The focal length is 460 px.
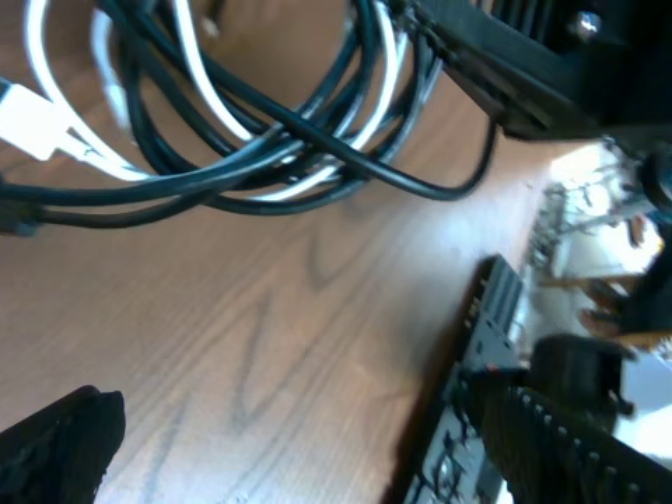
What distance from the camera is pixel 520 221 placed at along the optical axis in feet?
2.252

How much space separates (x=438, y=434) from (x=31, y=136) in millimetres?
419

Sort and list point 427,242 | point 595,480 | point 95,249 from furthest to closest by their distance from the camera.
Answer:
point 427,242
point 95,249
point 595,480

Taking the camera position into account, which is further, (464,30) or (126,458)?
(126,458)

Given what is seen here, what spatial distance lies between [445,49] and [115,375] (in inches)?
11.10

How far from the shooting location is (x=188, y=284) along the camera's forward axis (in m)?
0.347

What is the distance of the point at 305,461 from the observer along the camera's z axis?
36.8 centimetres

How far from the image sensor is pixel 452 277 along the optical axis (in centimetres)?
55.2

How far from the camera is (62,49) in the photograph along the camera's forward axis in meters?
0.333

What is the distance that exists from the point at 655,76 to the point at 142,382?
0.317 meters

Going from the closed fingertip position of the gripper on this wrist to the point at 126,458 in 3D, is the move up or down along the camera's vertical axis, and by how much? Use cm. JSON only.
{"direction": "down", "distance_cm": 10.2}

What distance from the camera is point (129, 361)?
30.5cm

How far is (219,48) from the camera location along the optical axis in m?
0.428

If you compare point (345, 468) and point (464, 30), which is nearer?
point (464, 30)

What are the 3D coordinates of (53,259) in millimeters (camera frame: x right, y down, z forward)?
(-190, 5, 293)

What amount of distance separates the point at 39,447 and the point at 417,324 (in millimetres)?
447

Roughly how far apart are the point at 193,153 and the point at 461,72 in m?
0.286

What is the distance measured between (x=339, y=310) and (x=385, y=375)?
8.1 cm

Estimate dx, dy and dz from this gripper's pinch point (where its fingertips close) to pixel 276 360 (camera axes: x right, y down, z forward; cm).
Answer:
(-4.3, 5.7, 28.2)

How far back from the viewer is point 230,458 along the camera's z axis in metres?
0.331

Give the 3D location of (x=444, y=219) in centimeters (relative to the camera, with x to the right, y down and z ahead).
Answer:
(13.3, -4.1, 57.4)

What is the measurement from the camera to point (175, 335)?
33.0 cm

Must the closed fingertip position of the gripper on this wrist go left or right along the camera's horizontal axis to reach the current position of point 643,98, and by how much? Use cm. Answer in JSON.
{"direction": "right", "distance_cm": 9.0}

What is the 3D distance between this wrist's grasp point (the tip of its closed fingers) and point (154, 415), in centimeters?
25.5

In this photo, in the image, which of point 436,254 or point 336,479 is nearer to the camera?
point 336,479

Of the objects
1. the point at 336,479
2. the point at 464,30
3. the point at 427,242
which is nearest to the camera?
the point at 464,30

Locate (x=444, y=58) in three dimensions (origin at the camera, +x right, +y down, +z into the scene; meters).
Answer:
(0.033, -0.059, 0.140)
